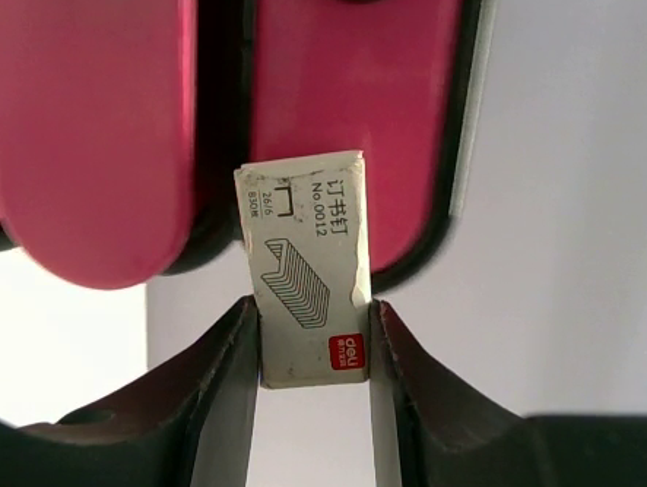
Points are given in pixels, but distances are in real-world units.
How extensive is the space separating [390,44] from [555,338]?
1.097 feet

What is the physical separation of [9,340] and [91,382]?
9.8 centimetres

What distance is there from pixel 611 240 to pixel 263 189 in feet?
1.083

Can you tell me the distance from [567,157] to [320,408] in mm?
268

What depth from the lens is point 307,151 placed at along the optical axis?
0.156 m

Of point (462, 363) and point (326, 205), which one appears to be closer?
point (326, 205)

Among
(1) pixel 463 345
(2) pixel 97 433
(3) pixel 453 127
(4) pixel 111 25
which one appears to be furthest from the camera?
(1) pixel 463 345

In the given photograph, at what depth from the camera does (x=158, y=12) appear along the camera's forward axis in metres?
0.123

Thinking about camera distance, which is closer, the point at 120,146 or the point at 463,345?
the point at 120,146

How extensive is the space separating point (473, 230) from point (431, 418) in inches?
13.36

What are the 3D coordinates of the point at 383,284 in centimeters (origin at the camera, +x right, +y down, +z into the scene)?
(1.8, 1.2, 16.9)

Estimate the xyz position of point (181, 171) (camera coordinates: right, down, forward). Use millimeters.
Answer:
(-33, -17, 135)

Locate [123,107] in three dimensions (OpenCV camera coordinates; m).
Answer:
(-0.045, -0.031, 0.131)

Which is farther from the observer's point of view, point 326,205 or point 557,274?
point 557,274

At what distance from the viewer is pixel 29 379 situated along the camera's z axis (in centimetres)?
28.8

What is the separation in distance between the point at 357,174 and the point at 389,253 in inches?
1.46

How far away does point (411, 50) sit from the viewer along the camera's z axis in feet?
0.473

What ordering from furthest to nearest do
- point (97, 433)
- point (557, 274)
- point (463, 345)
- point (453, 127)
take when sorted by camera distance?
1. point (463, 345)
2. point (557, 274)
3. point (453, 127)
4. point (97, 433)

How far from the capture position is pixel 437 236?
6.43 inches

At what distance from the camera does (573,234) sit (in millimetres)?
389

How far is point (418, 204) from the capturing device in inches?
6.23

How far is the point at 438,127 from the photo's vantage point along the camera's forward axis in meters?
0.151

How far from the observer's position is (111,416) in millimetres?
73
